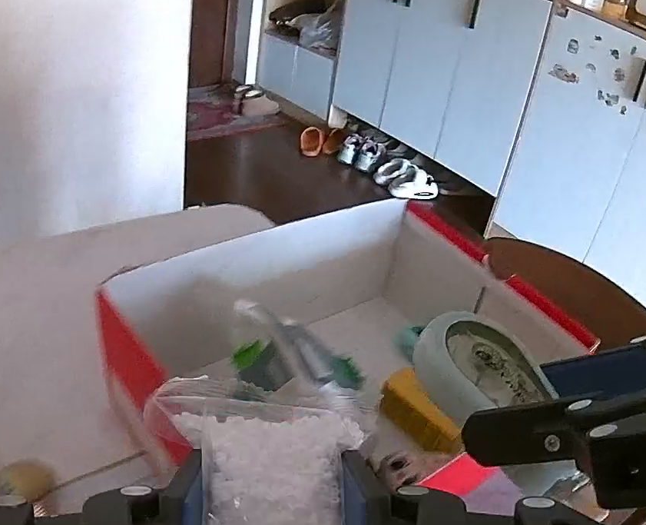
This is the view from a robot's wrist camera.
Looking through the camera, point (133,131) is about 51.0in away.
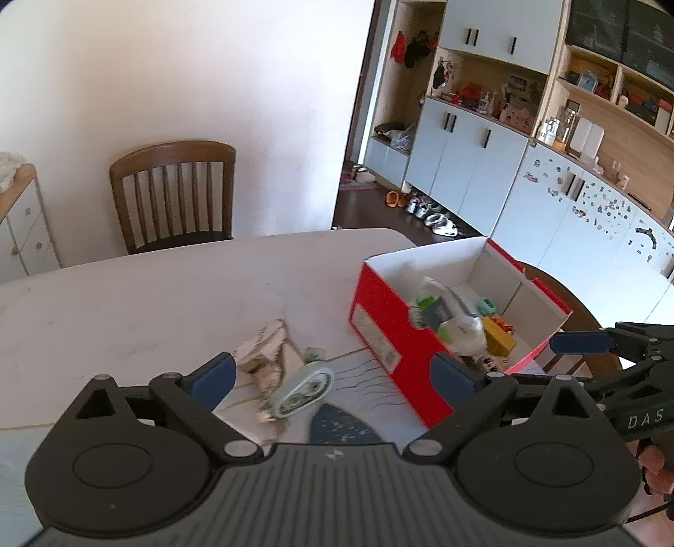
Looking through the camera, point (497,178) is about 73.3in away.
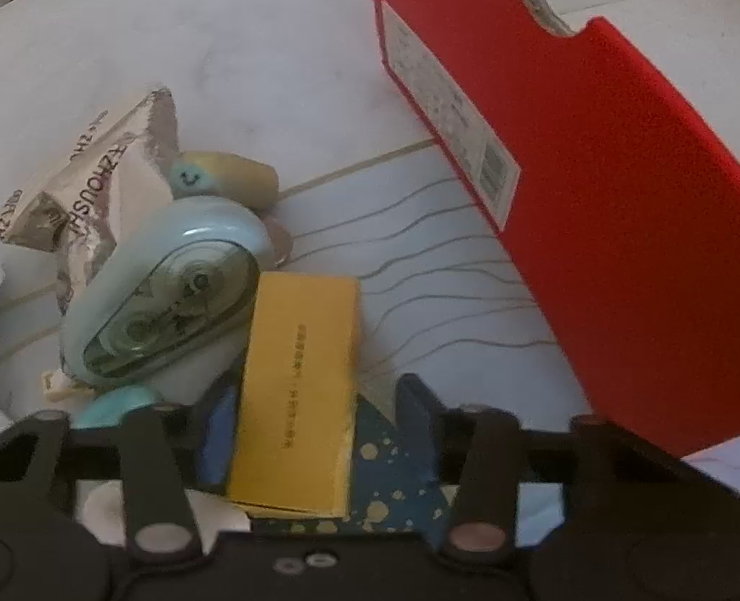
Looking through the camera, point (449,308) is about 7.4in away.
